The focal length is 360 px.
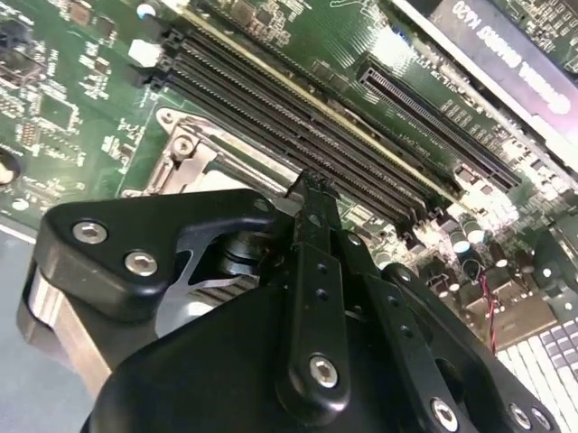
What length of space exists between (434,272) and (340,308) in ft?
0.481

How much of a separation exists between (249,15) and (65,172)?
128 mm

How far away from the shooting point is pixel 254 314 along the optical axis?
7.6 centimetres

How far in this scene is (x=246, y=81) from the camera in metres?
0.147

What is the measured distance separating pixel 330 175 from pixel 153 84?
87 mm

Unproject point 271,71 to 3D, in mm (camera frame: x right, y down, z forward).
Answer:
(-6, -58, 144)

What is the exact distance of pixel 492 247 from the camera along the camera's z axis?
194mm

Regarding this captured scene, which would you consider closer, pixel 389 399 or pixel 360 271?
pixel 389 399

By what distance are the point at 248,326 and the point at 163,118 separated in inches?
4.82

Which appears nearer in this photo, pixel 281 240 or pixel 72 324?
pixel 72 324

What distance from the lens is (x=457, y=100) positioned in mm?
147

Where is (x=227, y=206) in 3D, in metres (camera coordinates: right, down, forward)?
(-0.017, -0.002, 0.102)

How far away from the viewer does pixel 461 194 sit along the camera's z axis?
169 mm

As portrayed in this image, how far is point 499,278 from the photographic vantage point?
0.645 ft

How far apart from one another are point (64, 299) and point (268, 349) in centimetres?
4.0

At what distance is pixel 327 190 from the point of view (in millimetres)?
151

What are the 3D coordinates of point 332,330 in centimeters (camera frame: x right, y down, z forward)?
(0.9, 2.4, 7.3)

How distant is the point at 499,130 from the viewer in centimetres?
15.4

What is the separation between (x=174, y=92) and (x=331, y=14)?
0.236ft

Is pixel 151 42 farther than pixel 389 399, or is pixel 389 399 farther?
pixel 151 42

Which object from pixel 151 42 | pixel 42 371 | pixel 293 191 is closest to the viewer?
pixel 151 42

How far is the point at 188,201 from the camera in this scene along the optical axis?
9.5cm

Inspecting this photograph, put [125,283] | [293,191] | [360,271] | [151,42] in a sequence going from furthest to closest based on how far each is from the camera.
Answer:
[293,191] > [151,42] > [360,271] > [125,283]
